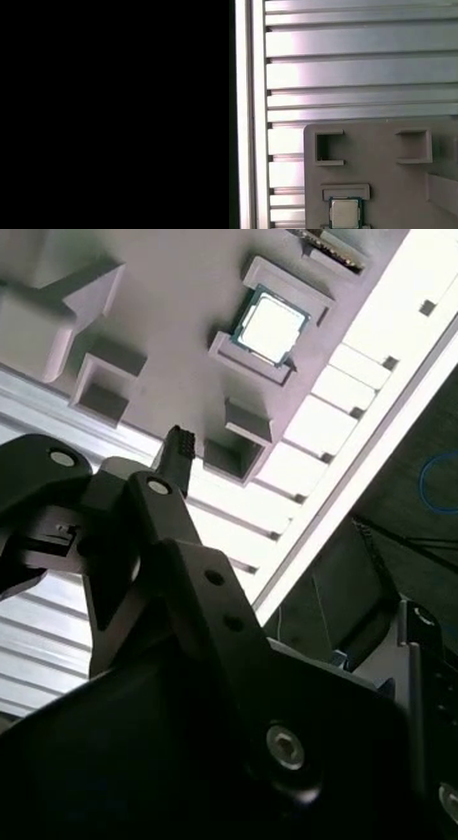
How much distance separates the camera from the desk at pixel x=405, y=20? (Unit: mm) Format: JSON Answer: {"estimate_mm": 391}
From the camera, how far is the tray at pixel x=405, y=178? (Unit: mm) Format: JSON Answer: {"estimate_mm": 362}
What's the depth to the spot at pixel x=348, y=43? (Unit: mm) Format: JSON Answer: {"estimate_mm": 389}
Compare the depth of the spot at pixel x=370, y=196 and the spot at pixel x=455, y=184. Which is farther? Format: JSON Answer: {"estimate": "spot at pixel x=370, y=196"}
